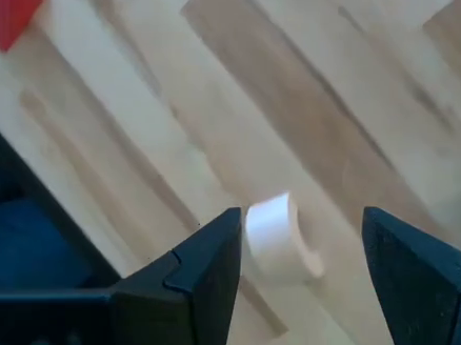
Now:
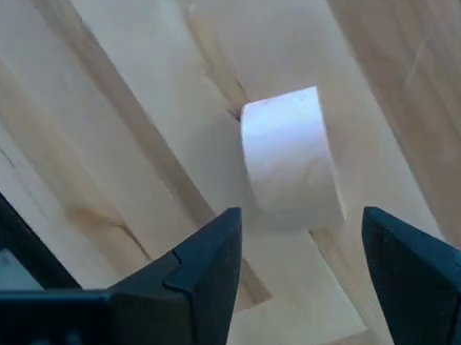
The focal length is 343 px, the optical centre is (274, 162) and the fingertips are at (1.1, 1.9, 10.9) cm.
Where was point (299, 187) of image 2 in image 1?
[281, 256]
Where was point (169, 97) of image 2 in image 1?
[205, 204]
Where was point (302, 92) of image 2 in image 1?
[281, 195]
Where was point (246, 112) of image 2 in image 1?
[249, 212]
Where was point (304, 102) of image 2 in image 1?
[282, 201]
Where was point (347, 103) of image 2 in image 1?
[310, 198]
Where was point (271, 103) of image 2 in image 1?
[263, 204]
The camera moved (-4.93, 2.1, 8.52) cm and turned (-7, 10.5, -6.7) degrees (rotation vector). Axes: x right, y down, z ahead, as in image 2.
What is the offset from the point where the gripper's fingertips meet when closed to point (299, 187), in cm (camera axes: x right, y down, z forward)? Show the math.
In image 1: (281, 256)
Lens distortion: small
Corrected for the turn = (281, 256) rotated by (7, -10.5, 6.7) degrees = (210, 210)
Shift in x = 210 - 299 = -89 px
Pixels from centre = 210 - 274 = -64 px
Depth = (focal length · move right - pixels from centre · move ahead) / shift = (343 · (-4.93) - (-64) · 8.52) / (-89) = (-1690.99 - (-545.28)) / (-89) = -1145.71 / (-89) = 12.9 cm
Right of the camera = (x - centre x) · depth / focal length = (299 - 274) · 12.9 / 343 = 0.9 cm
Down from the camera = (y - centre y) · depth / focal length = (187 - 162) · 12.9 / 343 = 0.9 cm
From the fingertips = (right, down, depth) - fingertips = (0.9, 0.9, 12.9) - (1.1, 1.9, 10.9) = (-0.2, -1.0, 2.0) cm
Between the fingers? no
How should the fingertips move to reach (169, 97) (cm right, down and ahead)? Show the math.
In image 1: (205, 204)
Lens distortion: small
Corrected for the turn = (205, 204) rotated by (7, -10.5, 6.7) degrees = (135, 150)
Shift in y = 150 - 97 = 53 px
Pixels from centre = 150 - 162 = -12 px
Depth = (focal length · move down - pixels from centre · move ahead) / shift = (343 · 2.1 - (-12) · 8.52) / 53 = (720.3 - (-102.24)) / 53 = 822.54 / 53 = 15.5 cm
Right of the camera = (x - centre x) · depth / focal length = (169 - 274) · 15.5 / 343 = -4.7 cm
Down from the camera = (y - centre y) · depth / focal length = (97 - 162) · 15.5 / 343 = -2.9 cm
From the fingertips = (right, down, depth) - fingertips = (-4.7, -2.9, 15.5) - (1.1, 1.9, 10.9) = (-5.8, -4.8, 4.6) cm
Between the fingers? no
